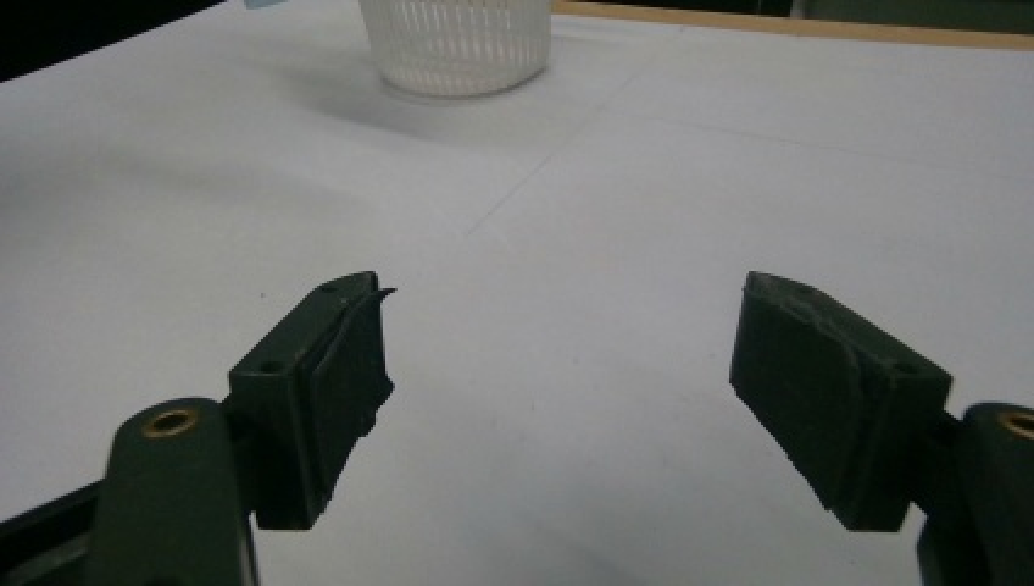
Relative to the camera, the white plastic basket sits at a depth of 31.2 cm.
